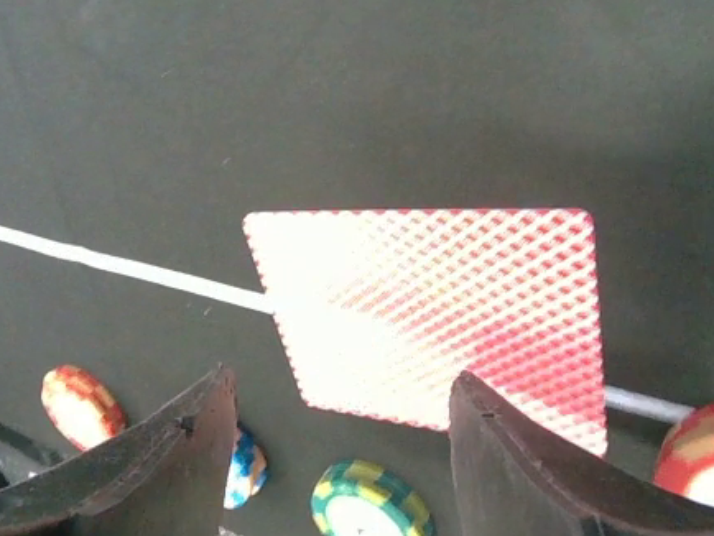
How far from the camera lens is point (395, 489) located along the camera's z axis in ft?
0.62

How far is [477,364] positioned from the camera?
155 millimetres

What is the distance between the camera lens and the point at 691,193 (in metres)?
0.11

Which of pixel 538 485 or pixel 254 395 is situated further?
pixel 254 395

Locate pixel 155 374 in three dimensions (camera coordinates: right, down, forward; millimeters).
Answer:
(-74, 39, 233)

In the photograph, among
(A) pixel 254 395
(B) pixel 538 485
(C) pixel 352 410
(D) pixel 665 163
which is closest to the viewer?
(B) pixel 538 485

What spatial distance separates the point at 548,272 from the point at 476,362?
3.3 cm

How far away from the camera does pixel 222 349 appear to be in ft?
0.67

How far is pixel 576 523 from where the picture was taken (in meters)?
0.07

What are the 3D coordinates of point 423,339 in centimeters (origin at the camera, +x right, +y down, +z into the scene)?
(1.6, 1.8, 15.9)

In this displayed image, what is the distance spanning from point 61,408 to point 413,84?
216mm

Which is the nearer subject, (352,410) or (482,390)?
(482,390)

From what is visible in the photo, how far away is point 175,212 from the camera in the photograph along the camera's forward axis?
0.598 ft

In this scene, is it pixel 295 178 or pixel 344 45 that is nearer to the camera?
pixel 344 45

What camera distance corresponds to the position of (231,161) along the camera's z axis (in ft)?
0.53

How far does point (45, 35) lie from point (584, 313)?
0.15 metres

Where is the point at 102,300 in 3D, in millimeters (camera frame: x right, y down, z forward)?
(-90, 11, 226)

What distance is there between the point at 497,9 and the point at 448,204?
0.130 ft

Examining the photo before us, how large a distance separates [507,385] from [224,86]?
3.81 inches

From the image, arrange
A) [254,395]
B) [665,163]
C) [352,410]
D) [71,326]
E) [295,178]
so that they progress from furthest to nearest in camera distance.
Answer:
[71,326], [254,395], [352,410], [295,178], [665,163]

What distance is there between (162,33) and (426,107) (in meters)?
0.07

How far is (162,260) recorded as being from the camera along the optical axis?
196 mm

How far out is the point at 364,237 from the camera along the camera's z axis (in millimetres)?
153
